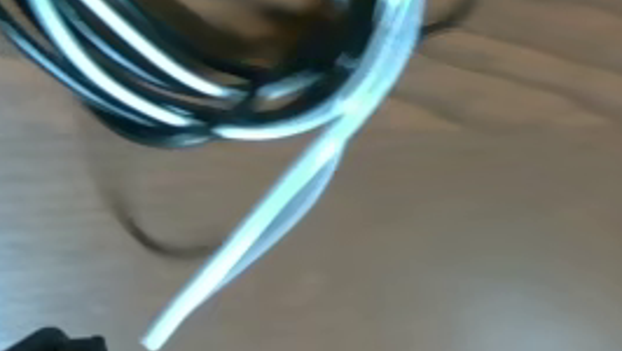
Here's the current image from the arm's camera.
Find the depth of the spot at 66,200.
A) 8 in
B) 5 in

A) 8 in

What's the distance to the spot at 604,267 from the camera position?
A) 15 in
B) 8 in
C) 28 in

A) 15 in

Which is nearest the camera out of the spot at 127,157 and the spot at 300,174?
A) the spot at 127,157
B) the spot at 300,174

A) the spot at 127,157

Depth of the spot at 94,204 from the viewer?
A) 5 in
B) 16 in
C) 9 in

C) 9 in

between the spot at 61,73 and the spot at 169,204 which is further from camera
A) the spot at 61,73
B) the spot at 169,204

B) the spot at 169,204

How far is it from the spot at 169,204 over to the spot at 66,200? A rough figure will do.

1 in

